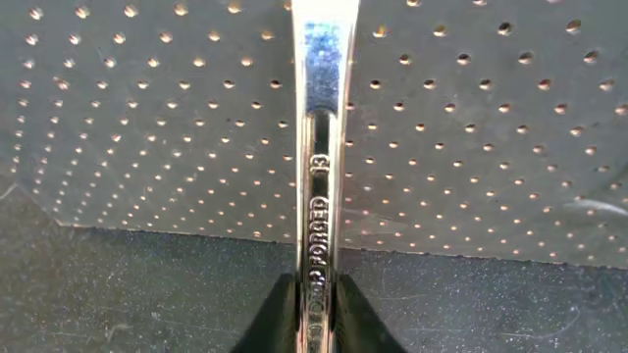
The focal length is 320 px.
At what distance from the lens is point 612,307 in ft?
0.74

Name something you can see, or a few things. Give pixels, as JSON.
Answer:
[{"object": "wrench", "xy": [322, 147]}]

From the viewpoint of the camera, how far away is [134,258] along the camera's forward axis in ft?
0.96

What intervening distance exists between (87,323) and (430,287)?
28.2 cm

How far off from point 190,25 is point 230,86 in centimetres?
3.5

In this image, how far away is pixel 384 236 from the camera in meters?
0.26

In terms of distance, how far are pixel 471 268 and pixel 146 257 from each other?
282 mm

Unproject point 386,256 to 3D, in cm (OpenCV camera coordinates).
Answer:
(6.6, 6.7, 26.8)

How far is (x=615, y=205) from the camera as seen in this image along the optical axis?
0.20m

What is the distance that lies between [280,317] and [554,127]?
171 millimetres

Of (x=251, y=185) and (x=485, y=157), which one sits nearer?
(x=485, y=157)

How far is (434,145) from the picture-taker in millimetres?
183

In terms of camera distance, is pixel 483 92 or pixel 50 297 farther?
pixel 50 297

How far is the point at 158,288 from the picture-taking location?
27.3 centimetres

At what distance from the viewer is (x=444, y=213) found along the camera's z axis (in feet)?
0.74

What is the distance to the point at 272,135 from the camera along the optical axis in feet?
0.64

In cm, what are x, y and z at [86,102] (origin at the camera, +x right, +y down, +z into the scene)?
(-13.8, -4.7, 19.7)

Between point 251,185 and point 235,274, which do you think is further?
point 235,274
